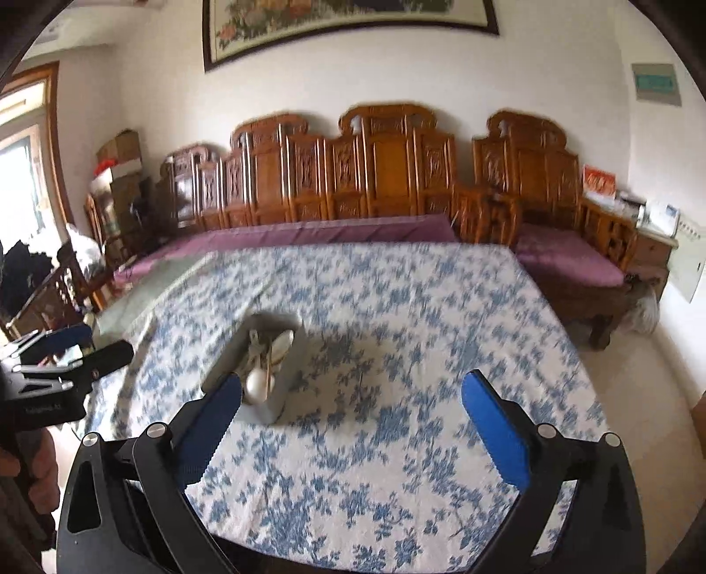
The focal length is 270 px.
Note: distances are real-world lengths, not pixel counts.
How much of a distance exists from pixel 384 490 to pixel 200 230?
190.8cm

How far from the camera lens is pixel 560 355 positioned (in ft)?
1.274

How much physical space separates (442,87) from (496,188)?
634 mm

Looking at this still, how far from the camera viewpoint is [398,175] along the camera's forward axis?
1.318 meters

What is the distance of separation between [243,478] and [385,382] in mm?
258

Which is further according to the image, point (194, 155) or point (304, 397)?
point (194, 155)

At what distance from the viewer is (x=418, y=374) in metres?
0.413

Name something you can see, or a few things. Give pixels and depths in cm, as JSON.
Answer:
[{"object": "tray", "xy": [289, 371], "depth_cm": 41.2}]

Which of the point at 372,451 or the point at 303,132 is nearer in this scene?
the point at 372,451

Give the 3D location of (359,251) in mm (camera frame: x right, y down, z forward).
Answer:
(25, -141, 815)

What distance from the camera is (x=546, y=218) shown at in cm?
119.7

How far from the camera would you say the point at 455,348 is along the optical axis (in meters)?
0.450

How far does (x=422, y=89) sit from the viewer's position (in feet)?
3.647

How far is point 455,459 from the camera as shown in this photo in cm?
28.4

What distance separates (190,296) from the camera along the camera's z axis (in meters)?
0.696

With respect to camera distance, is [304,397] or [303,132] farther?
[303,132]

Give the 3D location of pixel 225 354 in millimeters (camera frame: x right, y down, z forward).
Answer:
(-215, 97, 424)

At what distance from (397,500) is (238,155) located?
1794 millimetres
